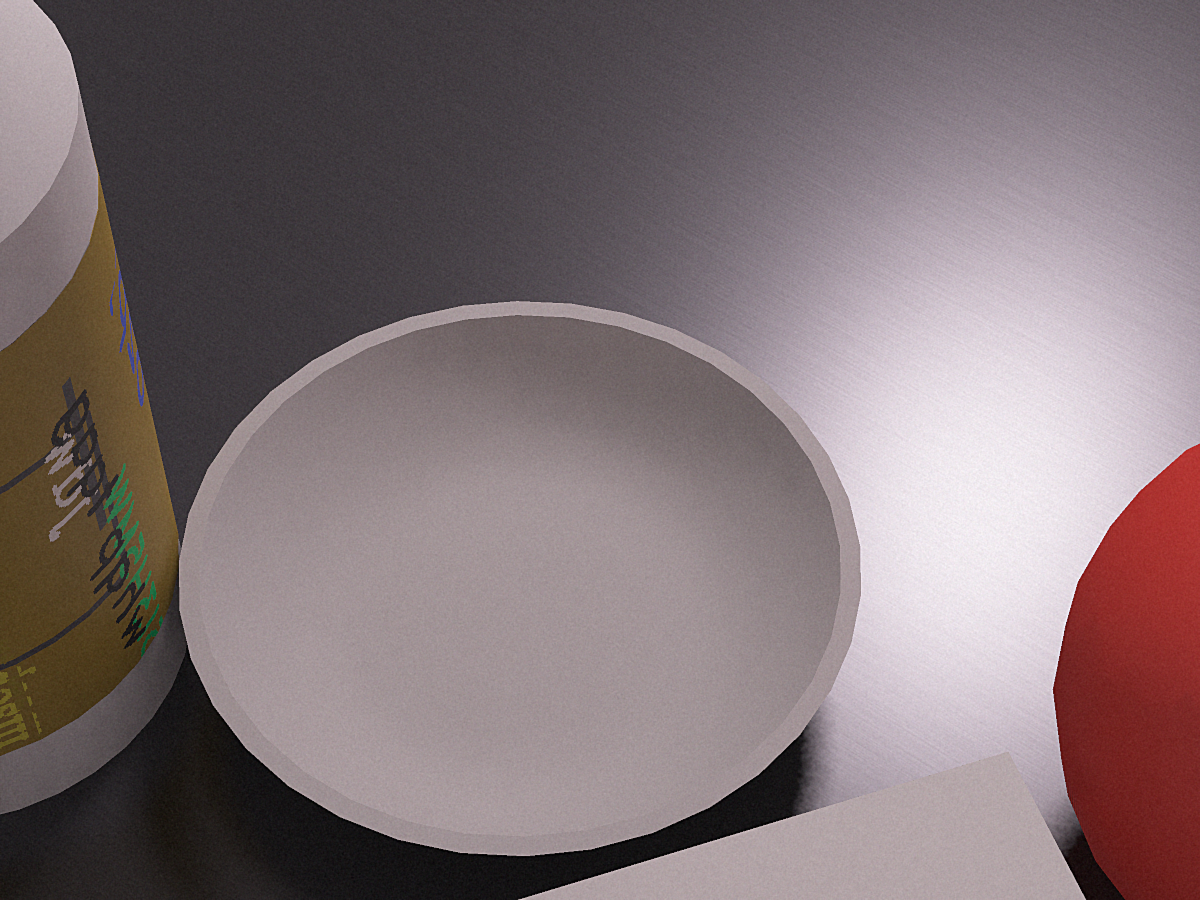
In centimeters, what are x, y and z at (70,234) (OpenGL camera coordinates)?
(-6.4, 2.6, -28.3)

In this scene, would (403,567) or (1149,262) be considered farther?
(1149,262)

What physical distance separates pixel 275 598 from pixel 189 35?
14.0cm

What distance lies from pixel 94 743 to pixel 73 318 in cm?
8.0

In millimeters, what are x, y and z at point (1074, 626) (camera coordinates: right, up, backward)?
(62, -23, -310)

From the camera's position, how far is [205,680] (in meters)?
0.334

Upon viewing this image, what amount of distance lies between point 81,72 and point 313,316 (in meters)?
0.078

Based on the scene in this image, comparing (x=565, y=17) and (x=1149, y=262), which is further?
(x=565, y=17)

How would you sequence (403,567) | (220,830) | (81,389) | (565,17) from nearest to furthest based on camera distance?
1. (81,389)
2. (220,830)
3. (403,567)
4. (565,17)

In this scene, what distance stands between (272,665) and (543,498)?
5.4 centimetres

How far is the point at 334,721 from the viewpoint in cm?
34.6

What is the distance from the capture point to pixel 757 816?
0.344 m

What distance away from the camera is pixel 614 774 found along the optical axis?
0.342 metres

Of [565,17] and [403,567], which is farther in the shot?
[565,17]

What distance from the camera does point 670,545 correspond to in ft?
1.212

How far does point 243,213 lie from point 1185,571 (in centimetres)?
19.6

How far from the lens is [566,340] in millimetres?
378

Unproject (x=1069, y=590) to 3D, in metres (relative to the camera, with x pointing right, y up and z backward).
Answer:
(0.074, -0.022, -0.370)

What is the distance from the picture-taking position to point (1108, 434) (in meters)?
0.389

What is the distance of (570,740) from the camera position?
34.7 centimetres

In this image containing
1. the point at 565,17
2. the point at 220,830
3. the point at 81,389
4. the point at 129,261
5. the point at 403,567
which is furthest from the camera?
the point at 565,17

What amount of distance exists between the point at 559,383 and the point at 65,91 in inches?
4.64

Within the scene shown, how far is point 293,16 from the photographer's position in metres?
0.452
